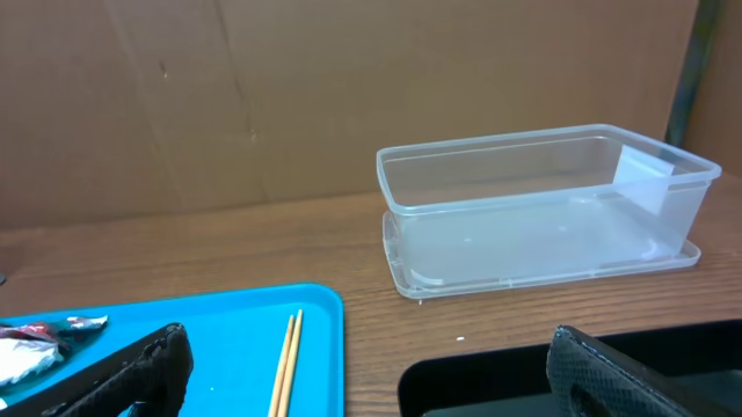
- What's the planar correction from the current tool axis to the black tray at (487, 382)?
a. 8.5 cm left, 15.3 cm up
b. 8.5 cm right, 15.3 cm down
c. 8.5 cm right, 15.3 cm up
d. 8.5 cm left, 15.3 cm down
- b
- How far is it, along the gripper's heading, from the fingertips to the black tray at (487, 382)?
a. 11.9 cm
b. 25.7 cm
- a
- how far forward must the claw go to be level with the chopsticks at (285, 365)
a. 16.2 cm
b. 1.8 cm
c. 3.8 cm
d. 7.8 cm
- a
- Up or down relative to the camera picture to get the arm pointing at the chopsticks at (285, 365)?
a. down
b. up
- a
